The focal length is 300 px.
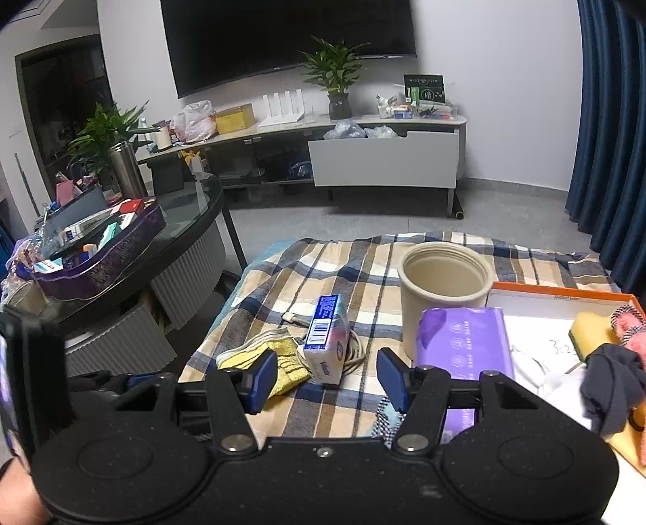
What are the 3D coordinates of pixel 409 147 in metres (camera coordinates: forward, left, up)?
(1.065, -0.330, 0.530)

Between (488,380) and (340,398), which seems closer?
(488,380)

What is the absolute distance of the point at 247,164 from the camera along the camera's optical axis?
147.7 centimetres

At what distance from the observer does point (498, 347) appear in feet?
0.60

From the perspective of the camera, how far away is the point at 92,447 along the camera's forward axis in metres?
0.04

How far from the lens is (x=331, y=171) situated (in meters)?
1.22

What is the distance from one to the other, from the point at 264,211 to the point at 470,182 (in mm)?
1186

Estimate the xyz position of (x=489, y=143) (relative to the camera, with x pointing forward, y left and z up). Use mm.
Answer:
(1332, -899, 761)

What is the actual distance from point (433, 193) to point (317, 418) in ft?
4.96

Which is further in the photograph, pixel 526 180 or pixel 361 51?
pixel 526 180

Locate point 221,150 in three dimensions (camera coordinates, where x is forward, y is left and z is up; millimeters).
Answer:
(1422, 548, 702)

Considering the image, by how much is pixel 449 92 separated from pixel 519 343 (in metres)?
1.46

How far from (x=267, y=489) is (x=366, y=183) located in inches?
50.08

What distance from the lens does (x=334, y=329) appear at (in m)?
0.27

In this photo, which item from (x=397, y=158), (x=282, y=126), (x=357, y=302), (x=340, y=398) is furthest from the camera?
(x=282, y=126)

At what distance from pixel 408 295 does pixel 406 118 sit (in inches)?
45.67

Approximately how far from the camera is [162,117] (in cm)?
165.3

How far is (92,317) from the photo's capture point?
1.260 ft

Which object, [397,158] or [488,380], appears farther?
[397,158]

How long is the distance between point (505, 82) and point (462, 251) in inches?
58.76

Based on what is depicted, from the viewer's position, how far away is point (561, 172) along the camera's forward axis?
1261 mm

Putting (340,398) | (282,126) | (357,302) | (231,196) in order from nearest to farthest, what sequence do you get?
(340,398) < (357,302) < (282,126) < (231,196)

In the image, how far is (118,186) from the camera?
63.5 cm
